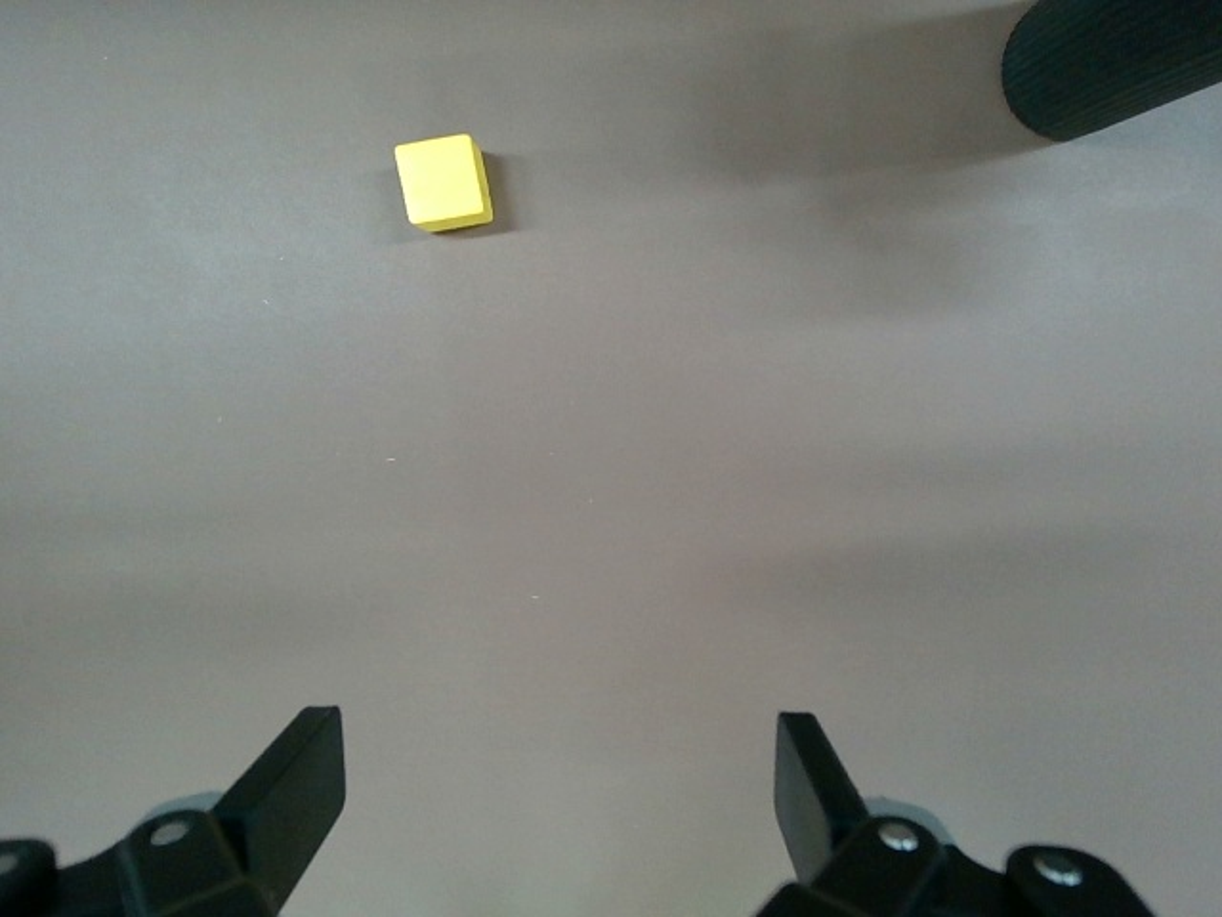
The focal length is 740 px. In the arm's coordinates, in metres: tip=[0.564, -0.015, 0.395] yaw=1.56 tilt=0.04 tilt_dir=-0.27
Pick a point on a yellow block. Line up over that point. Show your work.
Yellow block: pixel (443, 176)
Going straight down, the gripper lands at: (602, 456)
Error right in the image ≈ -0.097 m
Error up in the image ≈ 0.191 m
Image right, in the arm's axes = (cos(yaw), sin(yaw)) = (cos(1.56), sin(1.56)) = (0.011, 1.000)
Image up, in the arm's axes = (-sin(yaw), cos(yaw)) = (-1.000, 0.011)
Move = error right × image right + error up × image up = -0.097 × (0.011, 1.000) + 0.191 × (-1.000, 0.011) = (-0.192, -0.095) m
New position = tip + move = (0.564, -0.015) + (-0.192, -0.095) = (0.372, -0.110) m
Length of the move = √((-0.192)² + (-0.095)²) = 0.214 m
Lined up before the move (within 0.02 m)? 0.214 ≥ 0.02, so no
